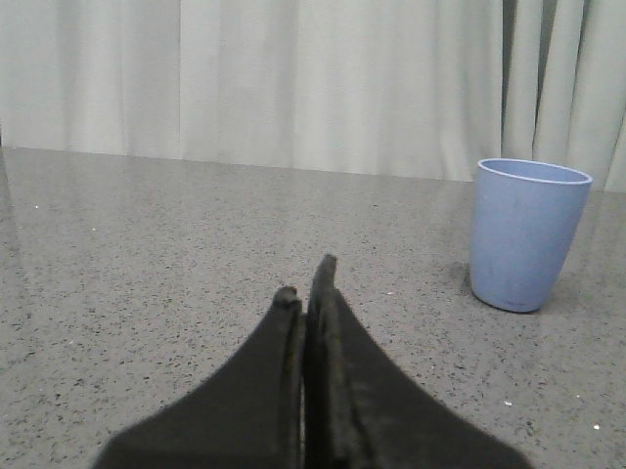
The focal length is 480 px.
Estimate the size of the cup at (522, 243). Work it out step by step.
True span: about 12.0 cm
Endpoints: (512, 311), (536, 162)
Apparent span = sqrt((536 - 512)^2 + (311 - 162)^2) = 151 px
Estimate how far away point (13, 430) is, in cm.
22.0
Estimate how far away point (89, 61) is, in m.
0.731
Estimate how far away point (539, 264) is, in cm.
34.7
